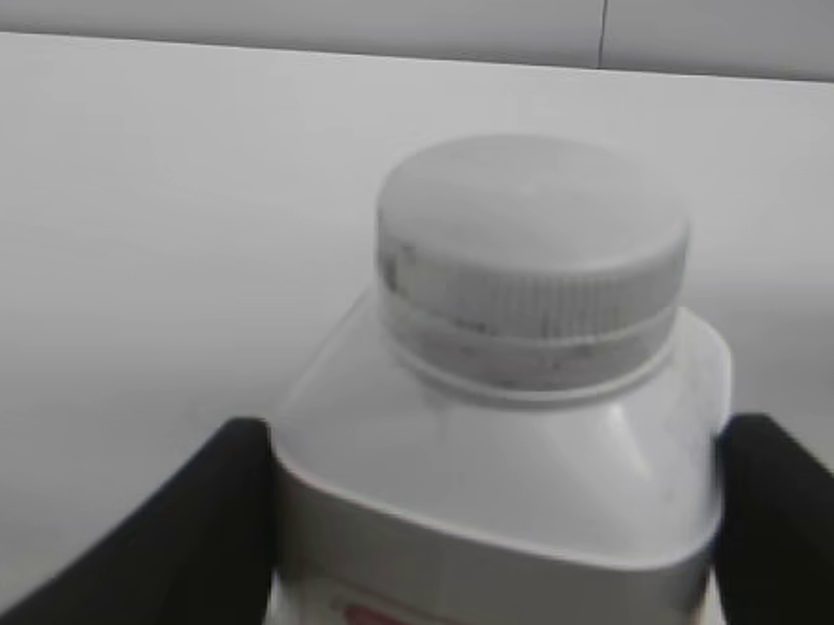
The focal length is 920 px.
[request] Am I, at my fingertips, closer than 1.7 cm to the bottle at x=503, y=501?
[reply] no
